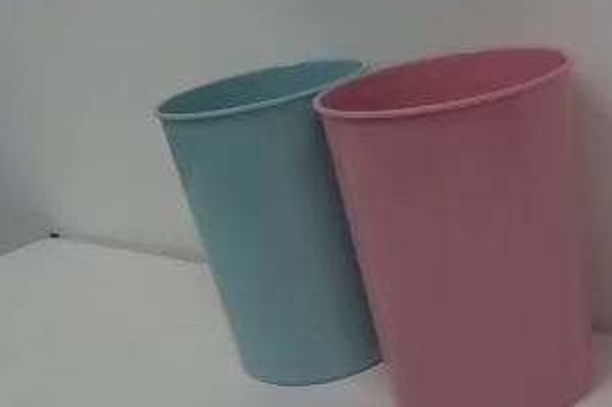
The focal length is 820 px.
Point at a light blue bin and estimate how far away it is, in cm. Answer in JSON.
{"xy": [271, 222], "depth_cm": 57.9}
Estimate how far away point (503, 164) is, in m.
0.466
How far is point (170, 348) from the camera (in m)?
0.747
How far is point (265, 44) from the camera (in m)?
0.729
